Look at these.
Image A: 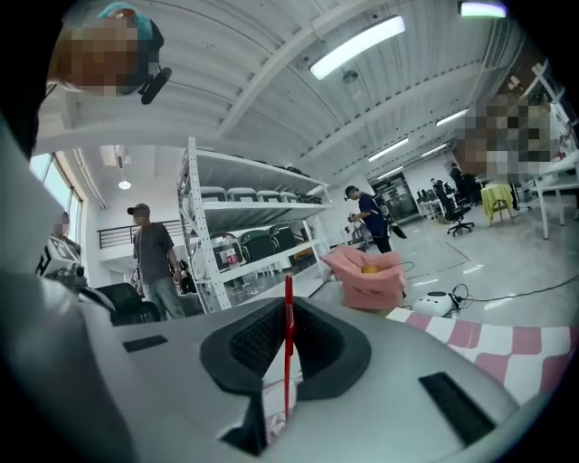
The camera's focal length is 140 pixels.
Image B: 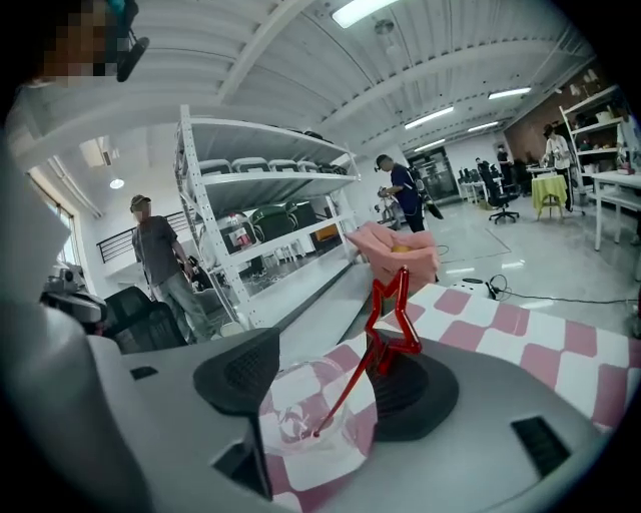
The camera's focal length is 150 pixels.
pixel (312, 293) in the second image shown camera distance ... 0.98m.
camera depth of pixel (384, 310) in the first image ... 1.22m.
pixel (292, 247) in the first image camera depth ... 1.35m.
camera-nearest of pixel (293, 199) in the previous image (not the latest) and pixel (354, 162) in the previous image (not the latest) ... Pixel (293, 199) in the previous image (not the latest).
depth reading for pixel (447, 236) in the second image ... 2.36m.
